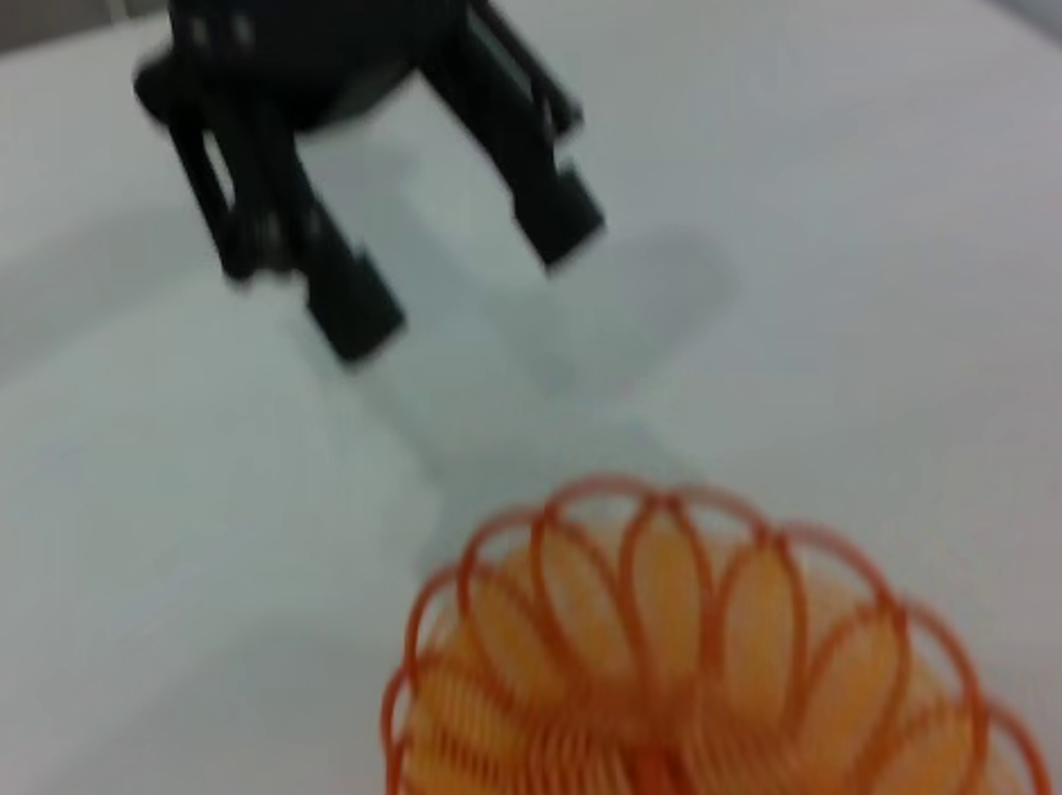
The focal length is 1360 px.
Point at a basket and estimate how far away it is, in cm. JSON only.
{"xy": [730, 780], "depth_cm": 34.3}
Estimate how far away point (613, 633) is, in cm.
37.0
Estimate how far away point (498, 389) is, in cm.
49.5
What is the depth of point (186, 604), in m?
0.434
